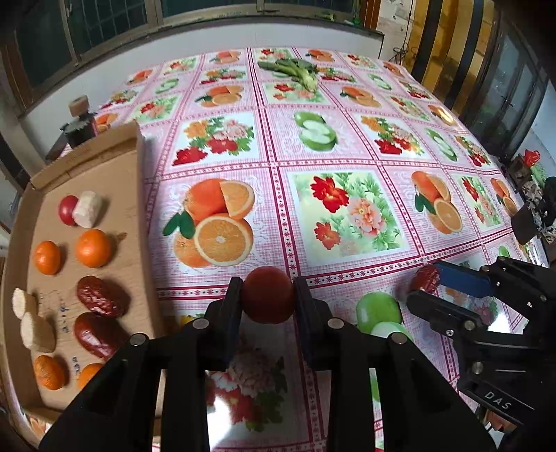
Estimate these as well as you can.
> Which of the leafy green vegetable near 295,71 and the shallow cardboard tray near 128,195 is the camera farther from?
The leafy green vegetable
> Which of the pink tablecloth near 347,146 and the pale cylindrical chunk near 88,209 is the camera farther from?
The pink tablecloth
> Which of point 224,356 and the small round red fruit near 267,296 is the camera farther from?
The small round red fruit near 267,296
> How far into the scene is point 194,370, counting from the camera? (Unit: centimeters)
5.4 centimeters
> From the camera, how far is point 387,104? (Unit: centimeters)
31.0 centimeters
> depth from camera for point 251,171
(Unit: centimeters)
20.5 centimeters
